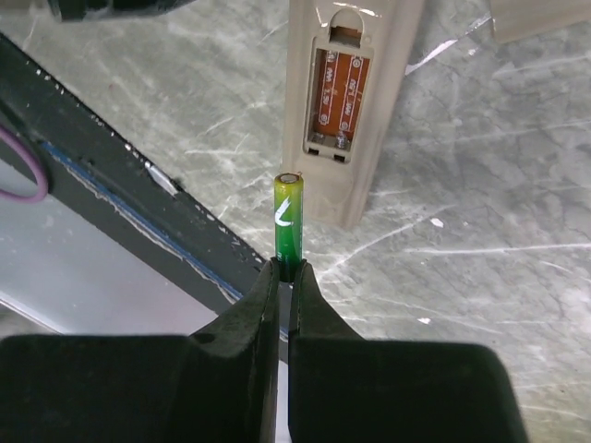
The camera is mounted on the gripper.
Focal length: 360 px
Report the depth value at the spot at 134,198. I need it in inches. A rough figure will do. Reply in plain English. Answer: The spot at 134,198 sits 11 inches from the camera.
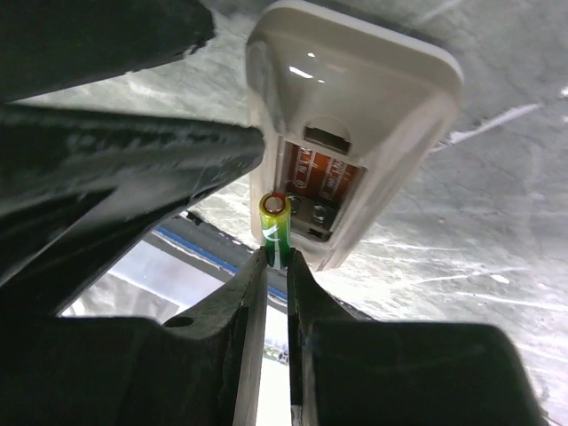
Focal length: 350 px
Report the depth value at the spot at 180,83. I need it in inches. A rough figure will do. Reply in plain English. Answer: The spot at 180,83 sits 5 inches from the camera.
